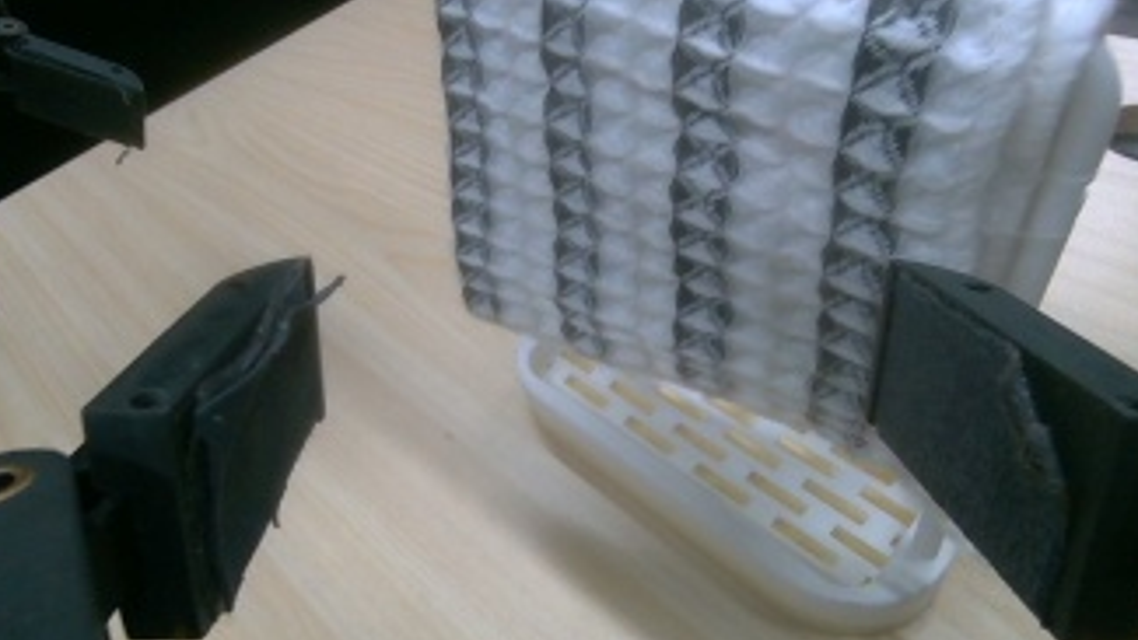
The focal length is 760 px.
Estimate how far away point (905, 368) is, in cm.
9.4
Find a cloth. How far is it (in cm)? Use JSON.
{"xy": [754, 99], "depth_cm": 14.4}
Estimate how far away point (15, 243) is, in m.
0.464
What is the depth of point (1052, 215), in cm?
13.0
